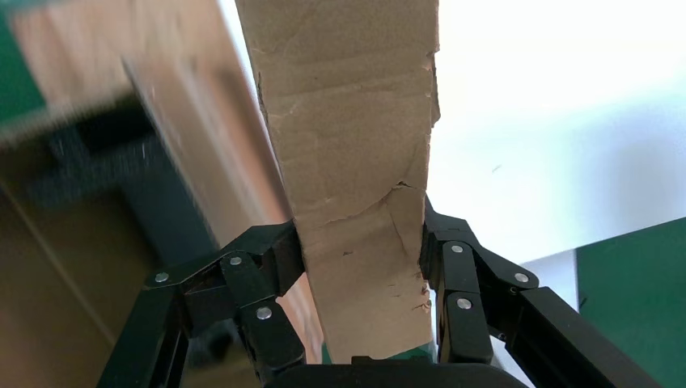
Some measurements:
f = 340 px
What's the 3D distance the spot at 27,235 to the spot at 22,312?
That's roughly 88 millimeters.
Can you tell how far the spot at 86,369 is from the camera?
456 millimeters.
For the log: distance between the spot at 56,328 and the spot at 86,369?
Just about 70 millimeters.
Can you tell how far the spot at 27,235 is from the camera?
About 424 millimeters.
